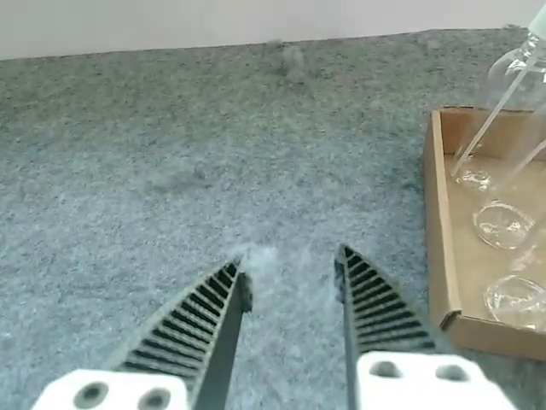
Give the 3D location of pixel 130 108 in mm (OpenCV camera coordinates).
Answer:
(-134, -91, 367)

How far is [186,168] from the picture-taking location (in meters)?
0.311

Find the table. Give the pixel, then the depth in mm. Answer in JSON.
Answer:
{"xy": [171, 154], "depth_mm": 323}

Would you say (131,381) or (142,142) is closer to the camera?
(131,381)

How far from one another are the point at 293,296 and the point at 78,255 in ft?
0.495

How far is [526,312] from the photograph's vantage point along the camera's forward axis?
0.215 m

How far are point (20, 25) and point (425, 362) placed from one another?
1.664 ft

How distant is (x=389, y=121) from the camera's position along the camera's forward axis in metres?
0.325

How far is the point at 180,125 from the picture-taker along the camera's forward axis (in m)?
0.346

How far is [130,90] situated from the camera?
15.15 inches

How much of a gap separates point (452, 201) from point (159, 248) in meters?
0.205

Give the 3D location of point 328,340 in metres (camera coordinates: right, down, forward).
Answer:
(0.031, 0.076, 0.217)

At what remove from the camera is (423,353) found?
8.1cm

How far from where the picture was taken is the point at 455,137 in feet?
0.917

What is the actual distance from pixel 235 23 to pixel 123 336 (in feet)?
1.070

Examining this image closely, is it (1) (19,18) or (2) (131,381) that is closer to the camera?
(2) (131,381)

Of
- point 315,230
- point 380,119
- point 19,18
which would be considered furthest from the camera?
point 19,18

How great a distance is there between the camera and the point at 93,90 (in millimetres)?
390
